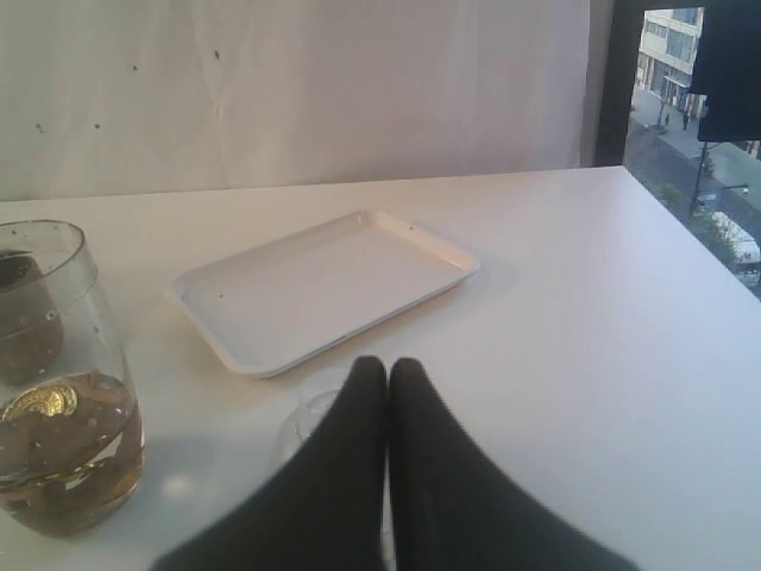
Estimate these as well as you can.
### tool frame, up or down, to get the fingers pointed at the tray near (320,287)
down

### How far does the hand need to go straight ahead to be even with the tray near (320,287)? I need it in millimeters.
379mm

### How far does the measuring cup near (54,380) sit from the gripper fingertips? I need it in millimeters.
215mm

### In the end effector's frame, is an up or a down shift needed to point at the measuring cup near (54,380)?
down

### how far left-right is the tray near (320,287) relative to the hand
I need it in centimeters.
4.9cm to the left

